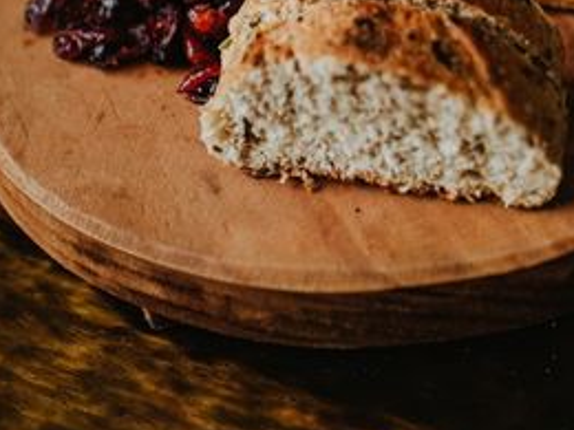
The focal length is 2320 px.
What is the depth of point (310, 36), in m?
0.519
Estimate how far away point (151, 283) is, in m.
0.534
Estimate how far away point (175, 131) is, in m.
0.556
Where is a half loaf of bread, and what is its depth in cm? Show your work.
Position in the image: (391, 69)
Endpoints: (228, 43), (564, 100)
Apparent size = √((564 − 228)² + (100 − 43)²) = 341 px
True size ≈ 7.7 cm
Distance = focal length × true size ÷ apparent size = 2320 × 7.7 ÷ 341 = 52.4 cm
